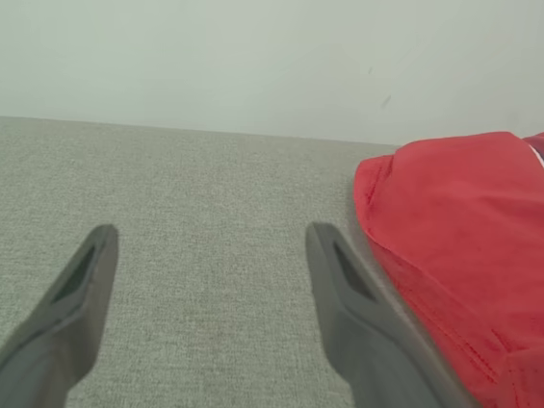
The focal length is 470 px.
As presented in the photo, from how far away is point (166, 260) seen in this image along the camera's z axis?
0.266 metres

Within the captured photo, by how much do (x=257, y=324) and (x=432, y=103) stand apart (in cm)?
52.1

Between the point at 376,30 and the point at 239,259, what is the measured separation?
441 millimetres

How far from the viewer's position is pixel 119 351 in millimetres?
211

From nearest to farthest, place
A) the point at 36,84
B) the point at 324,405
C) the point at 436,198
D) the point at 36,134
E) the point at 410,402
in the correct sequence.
the point at 410,402 < the point at 324,405 < the point at 436,198 < the point at 36,134 < the point at 36,84

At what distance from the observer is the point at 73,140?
0.393m

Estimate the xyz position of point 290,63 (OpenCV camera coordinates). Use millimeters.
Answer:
(22, -180, 614)

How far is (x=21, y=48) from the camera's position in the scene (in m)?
0.553

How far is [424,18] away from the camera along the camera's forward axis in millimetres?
613

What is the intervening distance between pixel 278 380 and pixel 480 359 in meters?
0.094

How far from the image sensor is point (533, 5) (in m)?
0.626

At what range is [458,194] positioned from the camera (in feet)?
1.037

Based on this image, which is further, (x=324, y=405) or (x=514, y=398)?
(x=324, y=405)

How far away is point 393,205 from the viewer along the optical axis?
1.084 ft

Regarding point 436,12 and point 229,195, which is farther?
point 436,12

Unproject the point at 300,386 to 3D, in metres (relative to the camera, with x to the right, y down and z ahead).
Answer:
(0.013, 0.083, 0.213)

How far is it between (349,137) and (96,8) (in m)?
0.369

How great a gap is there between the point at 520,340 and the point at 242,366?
0.133m

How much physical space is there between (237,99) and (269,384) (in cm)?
47.1

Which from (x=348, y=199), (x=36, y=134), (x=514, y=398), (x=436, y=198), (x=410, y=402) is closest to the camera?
(x=410, y=402)

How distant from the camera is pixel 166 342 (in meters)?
0.220

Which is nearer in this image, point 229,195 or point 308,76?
point 229,195

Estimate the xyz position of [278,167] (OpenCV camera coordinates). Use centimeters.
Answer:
(0.5, -2.9, 39.0)
